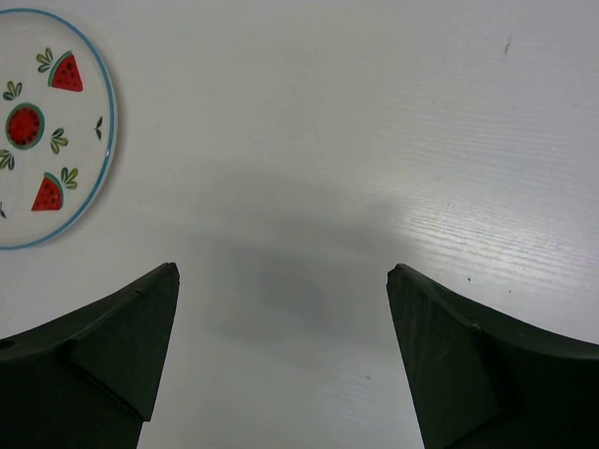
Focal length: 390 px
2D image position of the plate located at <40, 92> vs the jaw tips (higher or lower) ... Higher.
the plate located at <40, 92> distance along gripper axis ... 21.7 centimetres.
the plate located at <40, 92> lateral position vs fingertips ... Left by 20.9 centimetres.
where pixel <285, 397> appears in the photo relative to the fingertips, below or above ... Below.
